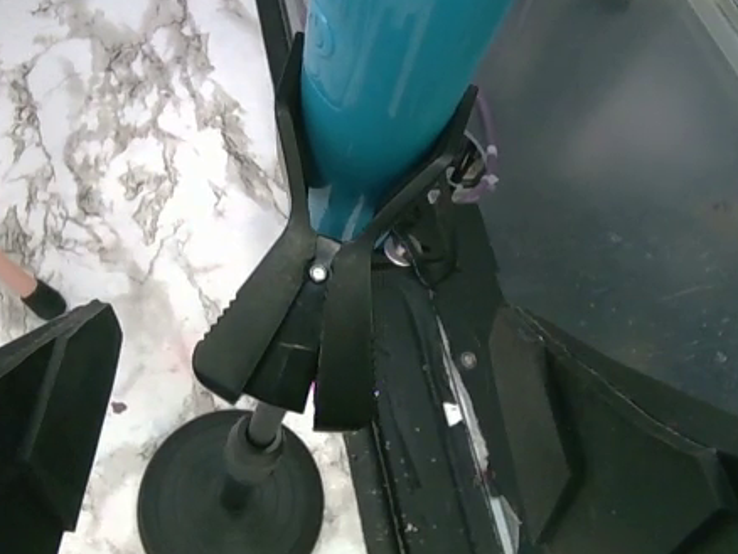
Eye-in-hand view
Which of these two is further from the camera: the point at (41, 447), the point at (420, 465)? The point at (420, 465)
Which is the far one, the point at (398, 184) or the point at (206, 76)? The point at (206, 76)
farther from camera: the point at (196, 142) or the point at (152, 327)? The point at (196, 142)
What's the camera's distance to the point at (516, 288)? Around 53.0 cm
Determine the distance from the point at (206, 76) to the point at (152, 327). Around 24.2 cm
